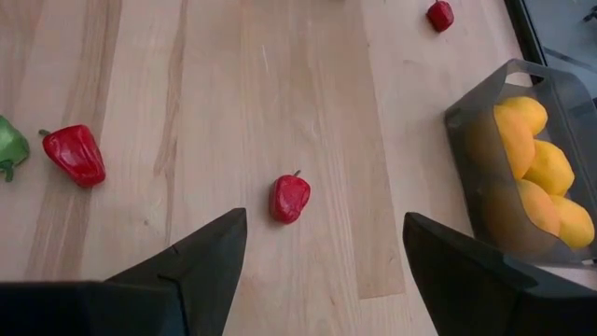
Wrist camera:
If this photo were printed on thin paper and viewed from the back against a light, which side would the green pepper @ (13, 141) be on, right or left?
=> right
From the camera's point of view, which way should the gripper move to reach the yellow fruit @ (576, 231), right or left?
=> right
To slide the yellow fruit @ (576, 231) horizontally in the image until it touches the red pepper @ (71, 148), which way does the yellow fruit @ (576, 231) move, left or right?
=> left
Seen from the camera, would moving rightward make the gripper's sideways miss of the green pepper @ (13, 141) worse?
=> yes
Does the red pepper @ (71, 148) fall short of being as far from the camera as the yellow fruit @ (576, 231)?
=> yes
Would a camera move just long enough to touch the yellow fruit @ (576, 231) be too short to touch the red pepper @ (71, 148)?
=> no
